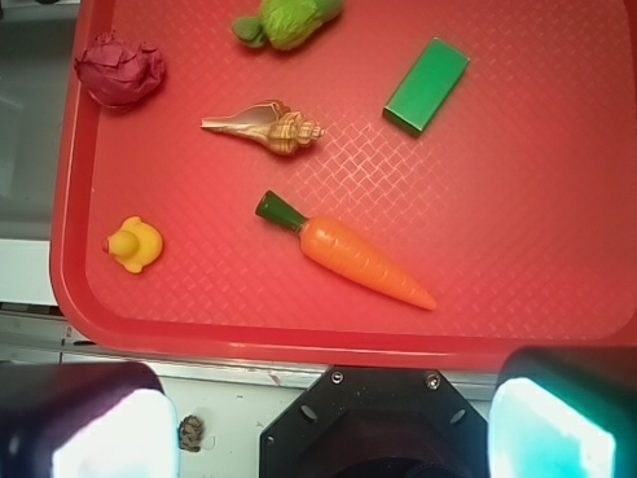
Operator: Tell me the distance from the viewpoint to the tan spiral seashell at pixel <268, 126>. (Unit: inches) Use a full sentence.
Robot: Relative to the camera, the tan spiral seashell at pixel <268, 126> sits at a depth of 10.6 inches.
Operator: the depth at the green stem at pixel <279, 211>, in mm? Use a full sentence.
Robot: The green stem at pixel <279, 211> sits 264 millimeters from the camera.
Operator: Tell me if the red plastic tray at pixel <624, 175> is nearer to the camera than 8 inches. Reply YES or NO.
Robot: NO
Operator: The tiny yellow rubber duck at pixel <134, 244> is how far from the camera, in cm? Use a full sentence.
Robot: The tiny yellow rubber duck at pixel <134, 244> appears at a camera distance of 27.2 centimeters.
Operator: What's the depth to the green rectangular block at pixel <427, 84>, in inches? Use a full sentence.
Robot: Seen from the camera, the green rectangular block at pixel <427, 84> lies at a depth of 10.9 inches.
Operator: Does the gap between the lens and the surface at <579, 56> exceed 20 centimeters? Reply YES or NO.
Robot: YES
